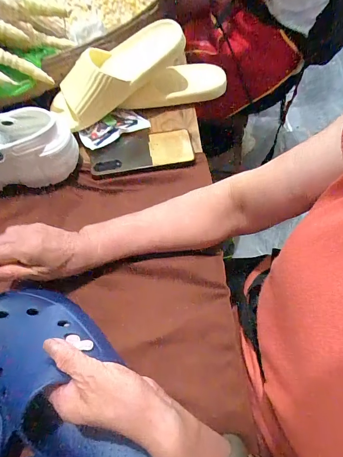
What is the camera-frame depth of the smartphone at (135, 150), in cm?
48.9
